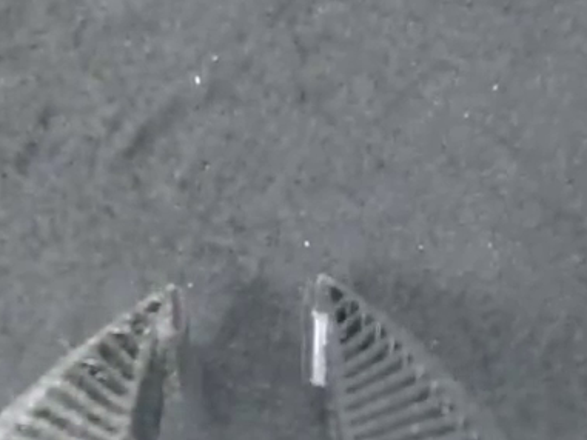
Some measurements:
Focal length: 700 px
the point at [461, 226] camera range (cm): 14
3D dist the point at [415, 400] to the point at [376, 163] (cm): 5
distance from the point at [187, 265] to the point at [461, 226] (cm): 5
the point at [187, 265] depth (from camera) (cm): 13
